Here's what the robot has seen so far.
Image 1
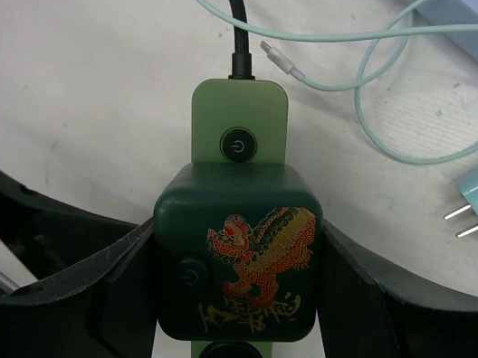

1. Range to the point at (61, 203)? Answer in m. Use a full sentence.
From the viewpoint of this photo, the point at (61, 203) is 0.207 meters away.
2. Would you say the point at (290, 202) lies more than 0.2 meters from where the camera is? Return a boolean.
False
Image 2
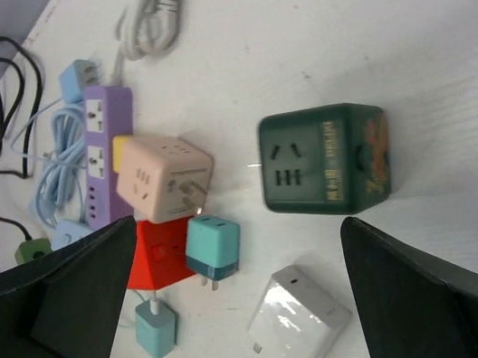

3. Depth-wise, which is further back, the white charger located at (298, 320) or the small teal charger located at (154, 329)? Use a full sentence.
Of the white charger located at (298, 320) and the small teal charger located at (154, 329), the camera is farther from the small teal charger.
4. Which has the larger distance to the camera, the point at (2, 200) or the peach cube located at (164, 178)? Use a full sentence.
Of the point at (2, 200) and the peach cube located at (164, 178), the camera is farther from the point at (2, 200).
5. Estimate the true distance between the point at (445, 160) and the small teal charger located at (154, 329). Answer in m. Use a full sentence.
The Euclidean distance from the point at (445, 160) to the small teal charger located at (154, 329) measures 0.293 meters.
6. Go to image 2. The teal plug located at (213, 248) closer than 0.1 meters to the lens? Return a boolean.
False
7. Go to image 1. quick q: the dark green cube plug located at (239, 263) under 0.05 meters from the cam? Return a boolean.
False
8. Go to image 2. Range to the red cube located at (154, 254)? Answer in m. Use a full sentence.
The camera is separated from the red cube located at (154, 254) by 0.293 meters.
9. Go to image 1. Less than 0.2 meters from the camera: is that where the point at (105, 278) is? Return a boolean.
True
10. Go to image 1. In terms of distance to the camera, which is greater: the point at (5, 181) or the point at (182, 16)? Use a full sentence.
Of the pair the point at (5, 181) and the point at (182, 16), the one farther out is the point at (182, 16).
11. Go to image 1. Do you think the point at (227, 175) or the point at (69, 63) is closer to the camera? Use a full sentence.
The nearer to the camera, of the point at (227, 175) and the point at (69, 63), is the point at (227, 175).
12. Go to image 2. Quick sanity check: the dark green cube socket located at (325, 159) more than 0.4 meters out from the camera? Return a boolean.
False
